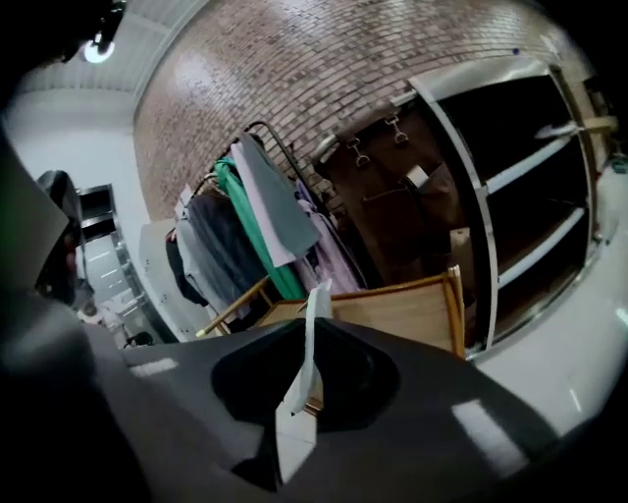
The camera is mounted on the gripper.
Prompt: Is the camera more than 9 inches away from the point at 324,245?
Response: Yep.

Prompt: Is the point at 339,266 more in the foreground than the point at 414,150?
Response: Nope.

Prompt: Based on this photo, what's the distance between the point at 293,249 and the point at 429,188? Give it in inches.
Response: 14.6 inches.

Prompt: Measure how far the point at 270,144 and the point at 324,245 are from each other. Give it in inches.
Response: 30.0 inches.

